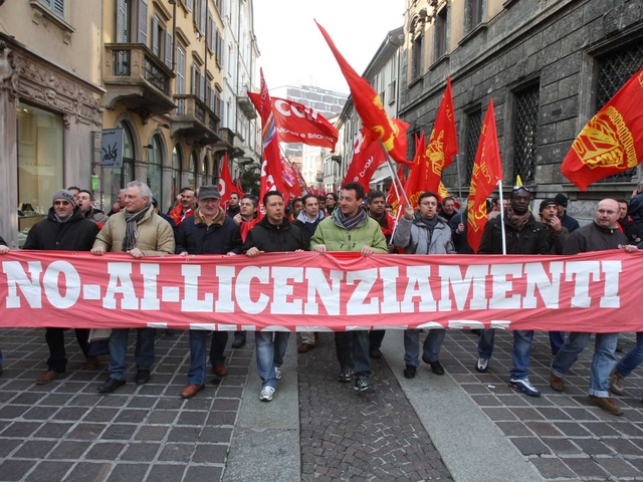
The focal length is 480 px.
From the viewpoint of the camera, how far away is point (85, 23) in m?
11.6

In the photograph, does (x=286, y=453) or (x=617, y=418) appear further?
(x=617, y=418)

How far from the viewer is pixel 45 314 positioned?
4.26 m

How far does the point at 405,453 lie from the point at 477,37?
13939mm

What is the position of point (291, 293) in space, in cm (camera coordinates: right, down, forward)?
(-27, 48, 437)

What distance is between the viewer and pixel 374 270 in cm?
438

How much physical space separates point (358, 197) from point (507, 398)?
87.6 inches

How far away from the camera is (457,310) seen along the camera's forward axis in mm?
4406

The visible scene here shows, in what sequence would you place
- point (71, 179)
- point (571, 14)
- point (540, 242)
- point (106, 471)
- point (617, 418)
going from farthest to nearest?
point (71, 179) > point (571, 14) > point (540, 242) > point (617, 418) > point (106, 471)

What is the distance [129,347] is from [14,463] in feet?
8.22

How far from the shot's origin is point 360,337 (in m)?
4.31

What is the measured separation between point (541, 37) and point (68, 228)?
414 inches

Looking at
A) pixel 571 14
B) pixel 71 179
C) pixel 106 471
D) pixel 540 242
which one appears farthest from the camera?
pixel 71 179

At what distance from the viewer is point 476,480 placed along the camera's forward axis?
2.97m

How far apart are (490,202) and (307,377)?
17.4ft

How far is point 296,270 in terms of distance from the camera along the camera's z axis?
4.37m

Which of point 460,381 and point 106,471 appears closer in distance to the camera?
point 106,471

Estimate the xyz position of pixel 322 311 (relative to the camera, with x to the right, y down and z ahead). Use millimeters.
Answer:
(5, 649, 4355)

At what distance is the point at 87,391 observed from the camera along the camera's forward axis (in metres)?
4.16

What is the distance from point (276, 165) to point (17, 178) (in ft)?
20.6

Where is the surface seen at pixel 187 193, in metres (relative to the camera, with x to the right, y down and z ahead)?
(-2.17, -0.77, 7.70)

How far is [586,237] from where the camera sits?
4.40m
